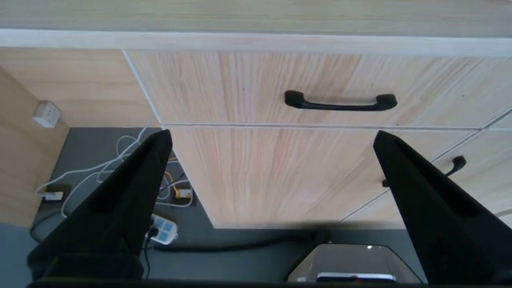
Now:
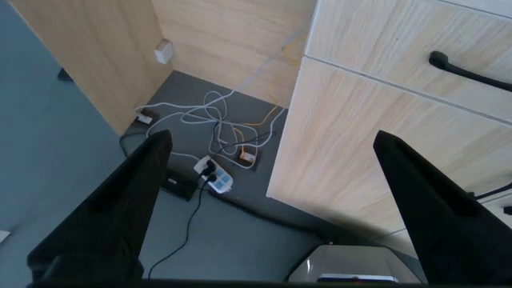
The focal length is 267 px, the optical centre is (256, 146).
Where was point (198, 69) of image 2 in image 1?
[97, 118]
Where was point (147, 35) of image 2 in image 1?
[14, 106]
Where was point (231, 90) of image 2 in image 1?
[142, 128]
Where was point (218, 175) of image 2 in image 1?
[158, 226]
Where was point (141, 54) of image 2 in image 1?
[15, 130]
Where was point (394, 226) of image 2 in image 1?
[341, 215]
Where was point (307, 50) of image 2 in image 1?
[159, 119]
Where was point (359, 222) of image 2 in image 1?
[310, 221]
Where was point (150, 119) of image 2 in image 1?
[60, 194]
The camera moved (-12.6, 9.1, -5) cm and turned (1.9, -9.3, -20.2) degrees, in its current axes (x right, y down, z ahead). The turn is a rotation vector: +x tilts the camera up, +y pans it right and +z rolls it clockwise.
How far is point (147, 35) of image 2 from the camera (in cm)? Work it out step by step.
In image 1: (14, 106)
Lens distortion: small
With the camera's turn undone = (14, 106) rotated by (-1.9, 9.3, 20.2) degrees = (107, 55)
Parallax in x = 107 - 147 = -40 px
Pixels from centre = 107 - 256 = -149 px
Depth = (focal length · move right - pixels from centre · move ahead) / parallax = (267 · (-12.6) - (-149) · (-5)) / (-40) = (-3364.2 - 745) / (-40) = -4109.2 / (-40) = 102.7 cm
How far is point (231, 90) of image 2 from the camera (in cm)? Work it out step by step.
In image 1: (142, 128)
Lens distortion: small
With the camera's turn undone = (142, 128) rotated by (-1.9, 9.3, 20.2) degrees = (201, 109)
Parallax in x = 201 - 231 = -30 px
Pixels from centre = 201 - 256 = -55 px
Depth = (focal length · move right - pixels from centre · move ahead) / parallax = (267 · (-12.6) - (-55) · (-5)) / (-30) = (-3364.2 - 275) / (-30) = -3639.2 / (-30) = 121.3 cm
